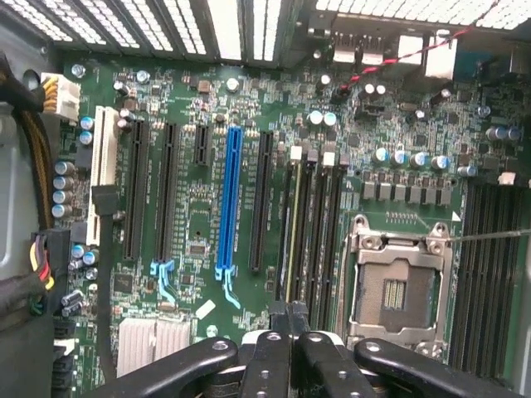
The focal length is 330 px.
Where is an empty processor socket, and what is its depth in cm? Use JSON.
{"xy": [397, 291], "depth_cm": 22.1}
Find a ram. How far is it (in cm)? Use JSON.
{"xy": [291, 232], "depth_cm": 21.7}
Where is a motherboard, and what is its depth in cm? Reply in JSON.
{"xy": [199, 215], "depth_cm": 21.7}
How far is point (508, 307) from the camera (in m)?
0.22
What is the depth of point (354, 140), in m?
0.22
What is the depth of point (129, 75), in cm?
21.3
